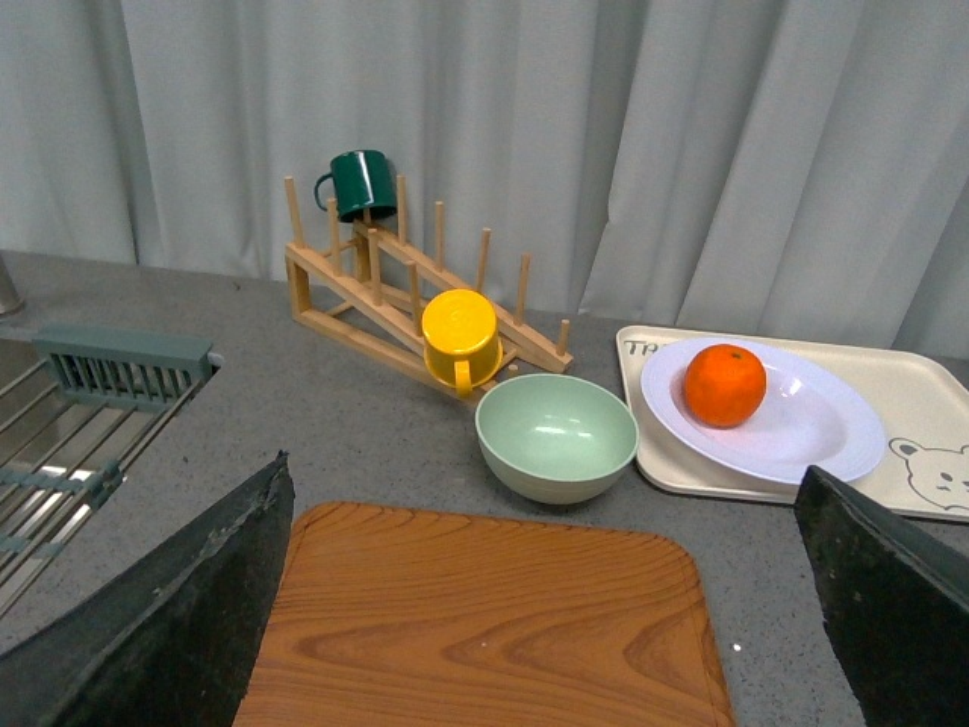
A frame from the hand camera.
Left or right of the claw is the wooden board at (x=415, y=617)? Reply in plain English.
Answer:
The lateral correction needed for the wooden board at (x=415, y=617) is to the left.
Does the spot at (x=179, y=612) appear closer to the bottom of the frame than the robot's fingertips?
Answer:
Yes.
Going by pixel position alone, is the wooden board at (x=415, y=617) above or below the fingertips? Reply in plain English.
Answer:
In the photo, the wooden board at (x=415, y=617) is below the fingertips.
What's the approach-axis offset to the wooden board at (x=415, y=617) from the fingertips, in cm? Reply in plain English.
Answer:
Counting only the direction the gripper points, the wooden board at (x=415, y=617) is ahead of the jaw tips by 18.2cm.
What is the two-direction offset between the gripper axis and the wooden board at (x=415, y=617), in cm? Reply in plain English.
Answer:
To line the gripper up with the wooden board at (x=415, y=617) in its own frame, it should move 5.4cm left and 26.8cm down.
